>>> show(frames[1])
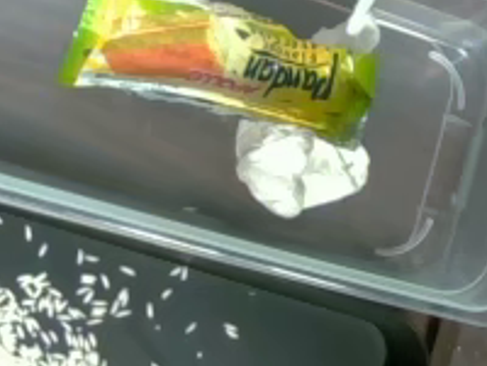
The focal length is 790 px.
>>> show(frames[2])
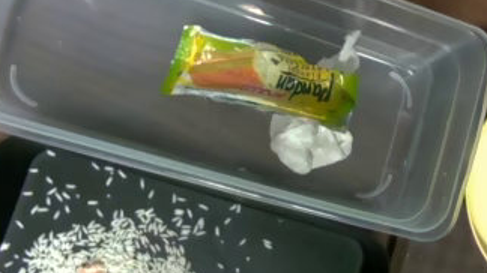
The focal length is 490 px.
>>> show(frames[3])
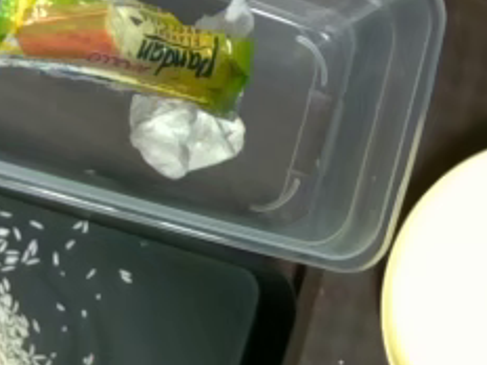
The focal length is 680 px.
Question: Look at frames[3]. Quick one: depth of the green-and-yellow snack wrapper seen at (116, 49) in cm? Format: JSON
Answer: {"estimate_cm": 33.0}

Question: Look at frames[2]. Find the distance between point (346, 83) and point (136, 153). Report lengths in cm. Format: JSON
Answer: {"estimate_cm": 14.0}

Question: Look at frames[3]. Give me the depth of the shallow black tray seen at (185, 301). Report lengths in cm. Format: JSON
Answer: {"estimate_cm": 37.6}

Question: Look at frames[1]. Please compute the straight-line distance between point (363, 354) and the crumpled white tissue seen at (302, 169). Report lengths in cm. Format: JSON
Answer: {"estimate_cm": 9.7}

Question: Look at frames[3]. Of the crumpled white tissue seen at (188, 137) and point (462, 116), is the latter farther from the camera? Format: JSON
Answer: {"estimate": true}

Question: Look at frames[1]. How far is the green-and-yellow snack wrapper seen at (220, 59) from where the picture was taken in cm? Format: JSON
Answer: {"estimate_cm": 33.9}

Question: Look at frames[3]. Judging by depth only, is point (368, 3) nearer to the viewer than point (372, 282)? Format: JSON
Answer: {"estimate": true}

